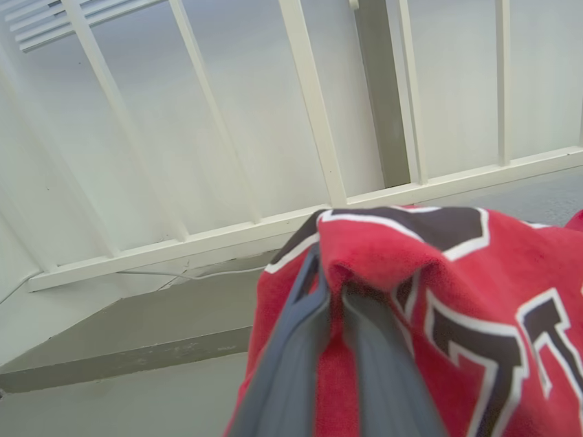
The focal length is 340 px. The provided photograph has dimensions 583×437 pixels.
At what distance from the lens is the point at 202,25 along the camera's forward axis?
0.865 meters

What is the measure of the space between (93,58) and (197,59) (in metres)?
0.205

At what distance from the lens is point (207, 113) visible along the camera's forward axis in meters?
0.965

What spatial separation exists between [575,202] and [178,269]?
1.046m

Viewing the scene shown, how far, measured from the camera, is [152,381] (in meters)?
0.823

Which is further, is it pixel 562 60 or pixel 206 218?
pixel 206 218

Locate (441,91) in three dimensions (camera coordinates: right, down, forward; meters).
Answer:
(0.404, -0.344, 0.871)

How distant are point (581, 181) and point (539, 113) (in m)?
0.609

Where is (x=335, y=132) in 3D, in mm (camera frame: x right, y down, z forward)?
(127, -245, 953)

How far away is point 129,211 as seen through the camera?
107.3 centimetres

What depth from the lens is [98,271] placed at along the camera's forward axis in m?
0.900

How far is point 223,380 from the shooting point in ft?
2.491

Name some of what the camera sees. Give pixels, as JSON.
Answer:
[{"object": "lettering", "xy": [507, 348]}]

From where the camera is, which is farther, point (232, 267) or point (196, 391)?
point (232, 267)

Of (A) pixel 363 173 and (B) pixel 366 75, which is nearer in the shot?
(B) pixel 366 75

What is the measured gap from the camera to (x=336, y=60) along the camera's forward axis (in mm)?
877

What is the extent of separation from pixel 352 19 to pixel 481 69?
361mm

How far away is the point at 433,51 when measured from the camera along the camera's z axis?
2.731 ft
